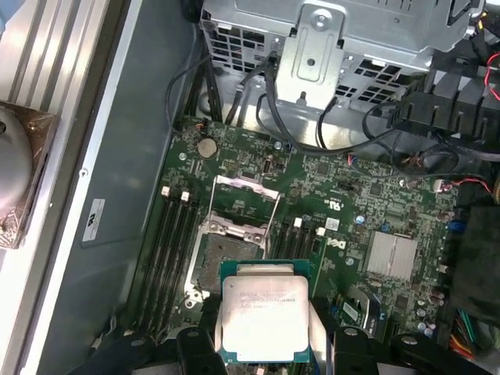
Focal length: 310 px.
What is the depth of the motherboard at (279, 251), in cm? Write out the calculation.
Actual span ≈ 30.1 cm
Edges: (149, 223), (435, 285)
Span in the image = √((435 - 149)² + (285 - 223)²) = 293 px
Distance from the camera = focal length × actual span / span in the image = 310 × 30.1 / 293 = 31.8 cm
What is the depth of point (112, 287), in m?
0.284
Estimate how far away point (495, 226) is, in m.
0.259
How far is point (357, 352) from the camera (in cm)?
9.7
